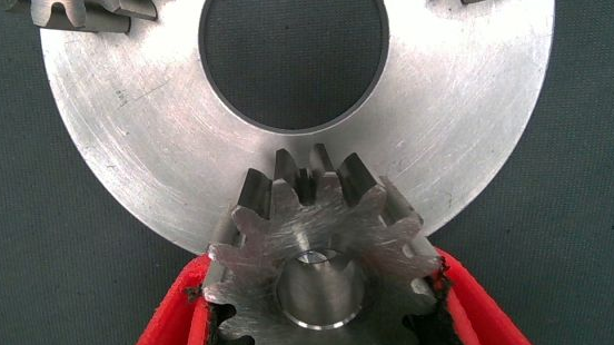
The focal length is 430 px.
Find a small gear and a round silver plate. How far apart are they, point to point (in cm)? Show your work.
Small gear: pixel (325, 276), depth ≈ 8.3 cm
Round silver plate: pixel (442, 118), depth ≈ 12.0 cm
Offset in the image plane ≈ 4.9 cm
Depth offset = 12.0 - 8.3 = 3.7 cm
Distance = √(offset in the image plane² + depth offset²) = √(4.9² + 3.7²) = 6.1 cm
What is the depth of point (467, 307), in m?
0.072
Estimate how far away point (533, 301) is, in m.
0.141
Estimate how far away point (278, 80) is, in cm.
12.4
